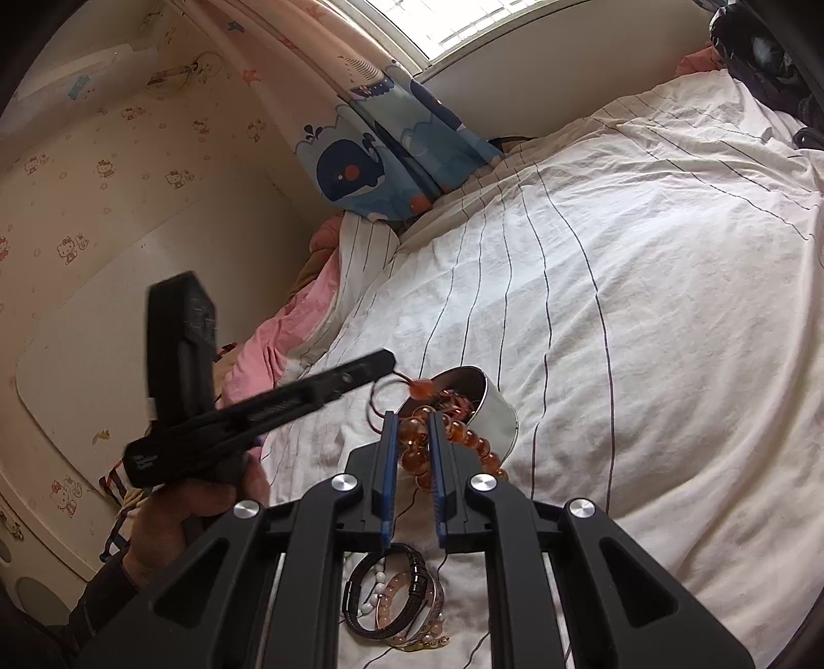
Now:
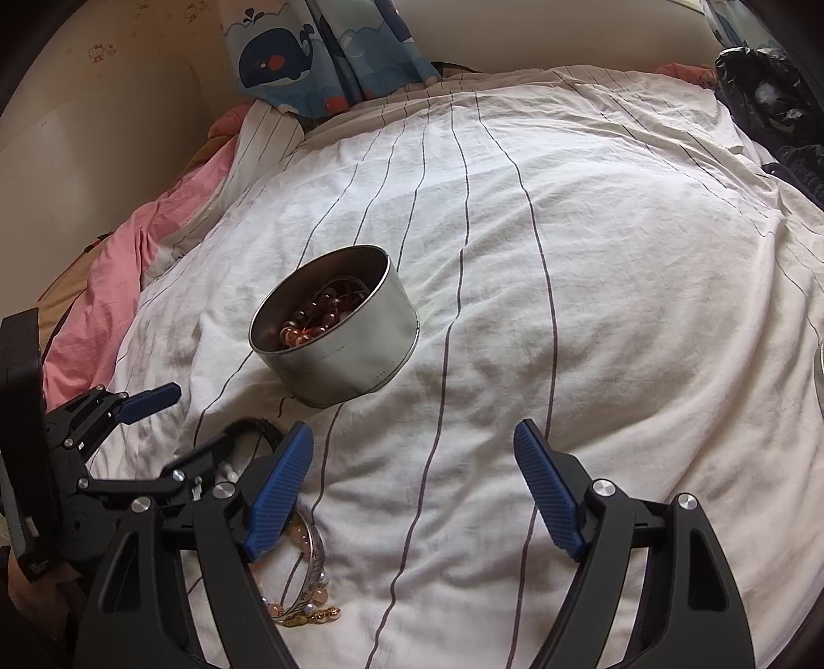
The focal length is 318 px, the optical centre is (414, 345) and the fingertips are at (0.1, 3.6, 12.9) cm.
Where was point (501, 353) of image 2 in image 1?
[573, 446]
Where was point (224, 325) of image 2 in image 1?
[363, 434]
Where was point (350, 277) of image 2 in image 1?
[459, 394]
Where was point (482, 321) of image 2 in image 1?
[560, 421]
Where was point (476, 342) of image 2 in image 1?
[556, 439]
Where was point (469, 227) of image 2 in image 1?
[551, 329]
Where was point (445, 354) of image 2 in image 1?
[533, 451]
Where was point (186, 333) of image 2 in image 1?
[329, 439]
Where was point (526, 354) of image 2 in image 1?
[590, 444]
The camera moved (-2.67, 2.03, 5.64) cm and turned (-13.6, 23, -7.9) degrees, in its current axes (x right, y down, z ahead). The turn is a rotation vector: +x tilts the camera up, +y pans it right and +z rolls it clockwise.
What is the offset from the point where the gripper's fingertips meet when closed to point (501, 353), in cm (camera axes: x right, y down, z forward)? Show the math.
Same point in image 1: (573, 446)
Lens distortion: too large to triangulate
Estimated depth ≈ 14.7 cm
Right of the camera ≈ 4.2 cm
Down from the camera ≈ 0.4 cm
Offset = (right, down, depth) - fingertips = (4.2, 0.4, 14.7) - (0.1, 3.6, 12.9) = (4.1, -3.2, 1.8) cm
Between the fingers? no
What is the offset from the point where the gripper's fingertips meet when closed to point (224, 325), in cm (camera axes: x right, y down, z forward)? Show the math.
Same point in image 1: (363, 434)
Lens distortion: too large to triangulate
Estimated depth ≈ 24.0 cm
Right of the camera ≈ -16.5 cm
Down from the camera ≈ -1.7 cm
Offset = (right, down, depth) - fingertips = (-16.5, -1.7, 24.0) - (0.1, 3.6, 12.9) = (-16.6, -5.3, 11.1) cm
Between the fingers? no
